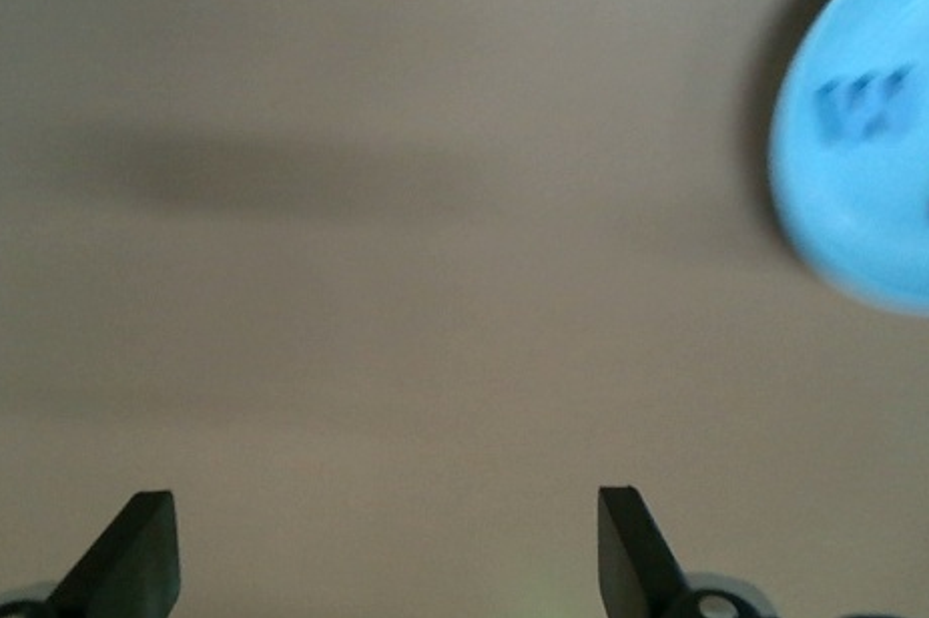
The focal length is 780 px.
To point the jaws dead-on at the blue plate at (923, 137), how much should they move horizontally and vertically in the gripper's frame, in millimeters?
238 millimeters to the right; 76 millimeters up
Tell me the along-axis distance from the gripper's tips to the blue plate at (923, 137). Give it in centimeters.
20.3 centimeters
